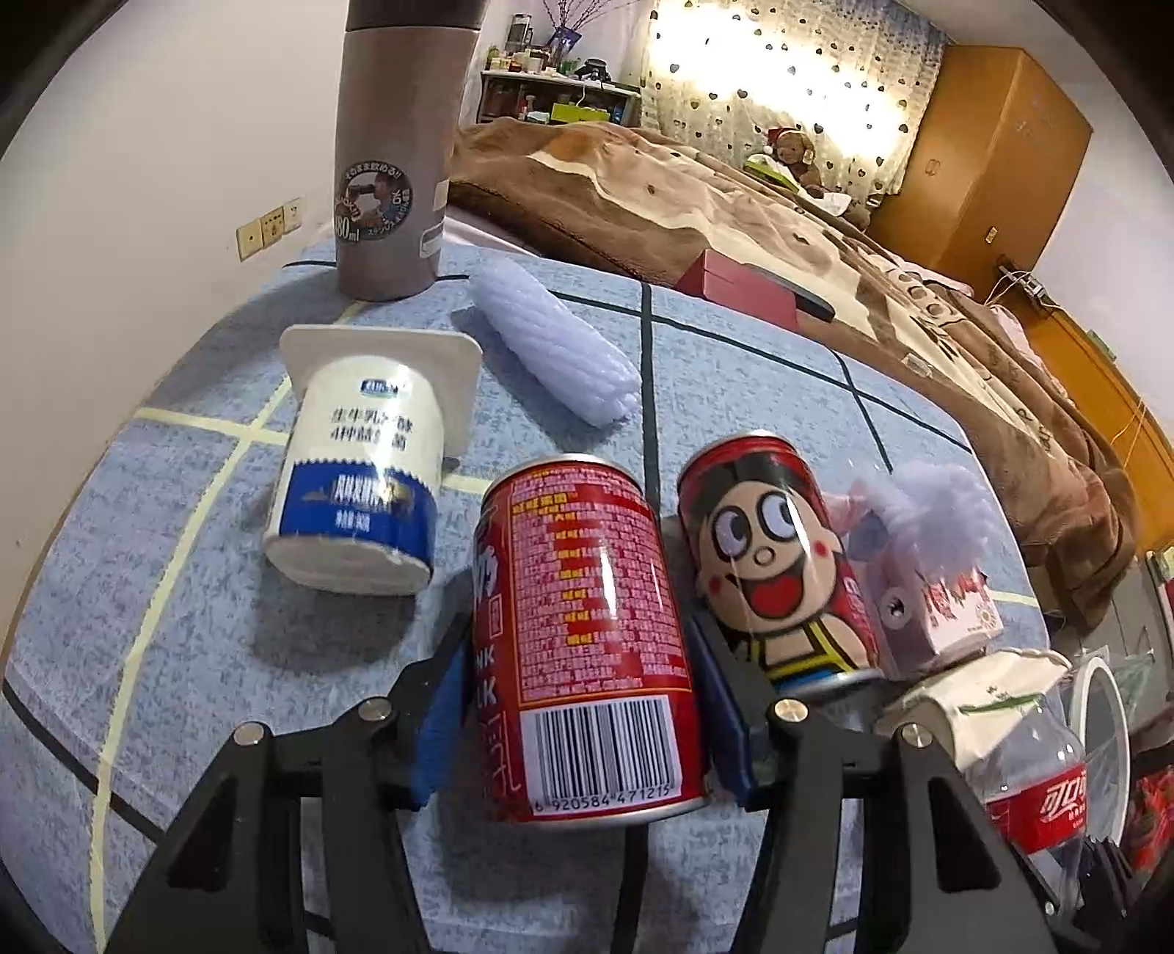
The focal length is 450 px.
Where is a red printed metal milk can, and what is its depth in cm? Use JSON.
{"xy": [584, 638], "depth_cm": 8.2}
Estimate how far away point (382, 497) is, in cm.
9.3
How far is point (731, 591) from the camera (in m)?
0.114
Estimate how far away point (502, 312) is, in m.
0.192
